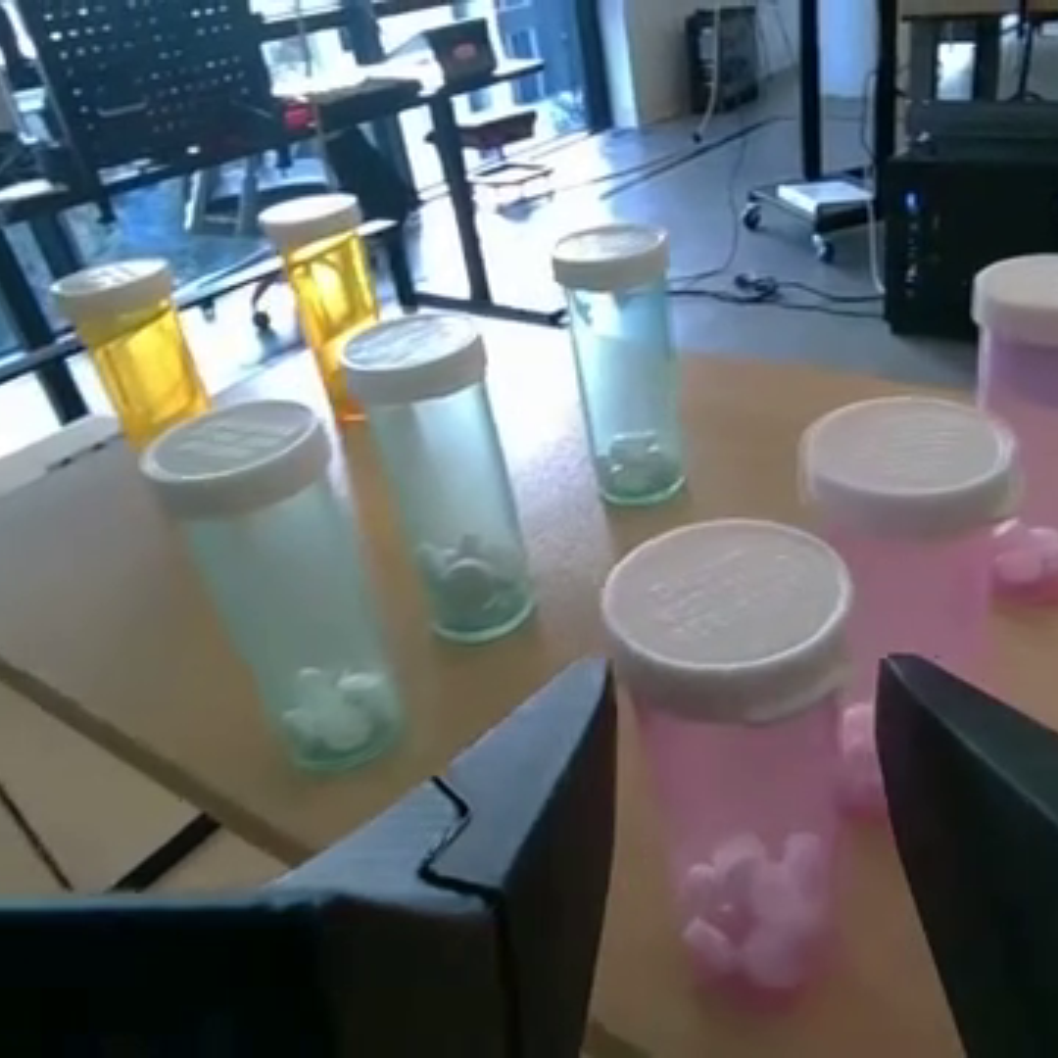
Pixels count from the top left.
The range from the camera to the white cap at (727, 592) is 10.8cm.
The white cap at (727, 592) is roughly 2.6cm across.
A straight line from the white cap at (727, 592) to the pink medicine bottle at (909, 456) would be 2.8cm long.
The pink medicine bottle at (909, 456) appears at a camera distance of 11.5cm.
